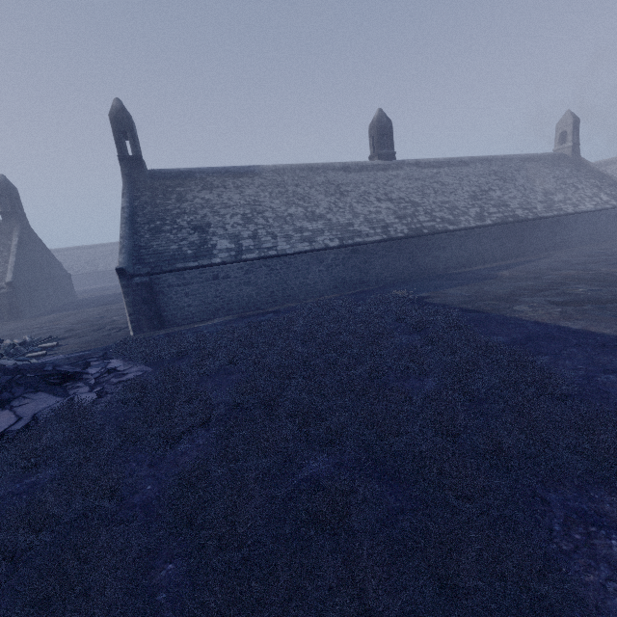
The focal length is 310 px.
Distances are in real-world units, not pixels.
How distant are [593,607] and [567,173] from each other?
3874cm

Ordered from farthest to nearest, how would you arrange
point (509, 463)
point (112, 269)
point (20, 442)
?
point (112, 269) → point (20, 442) → point (509, 463)

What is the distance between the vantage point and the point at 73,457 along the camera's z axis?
4.98 meters

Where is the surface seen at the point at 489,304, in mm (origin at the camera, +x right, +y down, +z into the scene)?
(7196, -173, 12281)

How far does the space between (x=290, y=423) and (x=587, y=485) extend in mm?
3929

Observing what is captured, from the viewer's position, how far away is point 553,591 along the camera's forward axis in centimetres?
265

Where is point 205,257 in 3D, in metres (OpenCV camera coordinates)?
(-5.36, -2.64, 16.09)

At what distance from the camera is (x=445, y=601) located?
249cm

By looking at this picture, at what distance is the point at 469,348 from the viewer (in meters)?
7.38

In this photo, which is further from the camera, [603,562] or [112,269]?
[112,269]

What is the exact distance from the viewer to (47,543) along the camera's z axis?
3.96 m

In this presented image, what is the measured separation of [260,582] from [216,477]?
1991 mm

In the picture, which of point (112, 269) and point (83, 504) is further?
point (112, 269)

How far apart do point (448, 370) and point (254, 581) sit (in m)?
5.10

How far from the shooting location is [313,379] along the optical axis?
22.9ft

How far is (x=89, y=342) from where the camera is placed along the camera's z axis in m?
14.7

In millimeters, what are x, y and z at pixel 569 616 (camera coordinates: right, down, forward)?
(2001, 2363, 2367)

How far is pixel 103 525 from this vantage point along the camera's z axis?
12.1 ft

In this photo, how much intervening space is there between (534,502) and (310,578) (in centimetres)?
279

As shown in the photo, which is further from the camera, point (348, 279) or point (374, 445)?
point (348, 279)

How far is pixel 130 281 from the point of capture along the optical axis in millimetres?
14586

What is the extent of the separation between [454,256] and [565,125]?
2518 centimetres

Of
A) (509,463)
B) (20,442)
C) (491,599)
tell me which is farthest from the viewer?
(20,442)
